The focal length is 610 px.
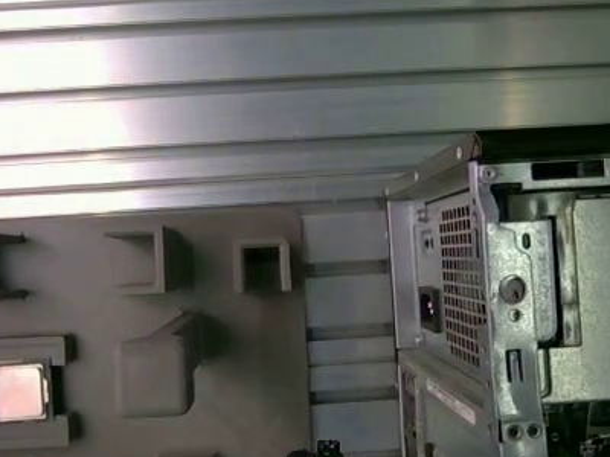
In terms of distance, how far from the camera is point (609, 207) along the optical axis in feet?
0.752

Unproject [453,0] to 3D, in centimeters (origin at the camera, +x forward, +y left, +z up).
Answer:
(39.7, -9.6, 14.8)

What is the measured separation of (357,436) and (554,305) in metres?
0.199

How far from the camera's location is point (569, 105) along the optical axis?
0.398 meters

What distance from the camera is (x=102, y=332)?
365 mm

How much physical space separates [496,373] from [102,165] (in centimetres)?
27.1

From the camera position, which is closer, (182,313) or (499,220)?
(499,220)

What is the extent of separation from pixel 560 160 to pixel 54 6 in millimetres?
322

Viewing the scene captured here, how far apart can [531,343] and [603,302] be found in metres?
0.038

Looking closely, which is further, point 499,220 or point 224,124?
point 224,124

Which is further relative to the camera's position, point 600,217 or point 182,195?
point 182,195

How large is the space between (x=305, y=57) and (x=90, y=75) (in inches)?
5.42

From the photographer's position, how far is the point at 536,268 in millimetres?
215

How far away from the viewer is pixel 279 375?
37.2cm

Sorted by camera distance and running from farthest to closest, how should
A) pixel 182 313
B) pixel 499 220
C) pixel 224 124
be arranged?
pixel 224 124 → pixel 182 313 → pixel 499 220

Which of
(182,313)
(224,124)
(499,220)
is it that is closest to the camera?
(499,220)

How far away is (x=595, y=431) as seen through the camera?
1.195 ft

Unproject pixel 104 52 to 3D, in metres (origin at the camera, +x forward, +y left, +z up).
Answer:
(0.381, 0.128, 0.113)

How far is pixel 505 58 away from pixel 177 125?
0.216 metres

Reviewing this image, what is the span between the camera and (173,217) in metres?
0.374

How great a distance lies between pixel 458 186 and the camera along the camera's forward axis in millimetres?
278

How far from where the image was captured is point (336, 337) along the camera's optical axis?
0.381m

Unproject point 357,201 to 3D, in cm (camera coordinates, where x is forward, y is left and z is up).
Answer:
(38.6, -3.3, 1.7)
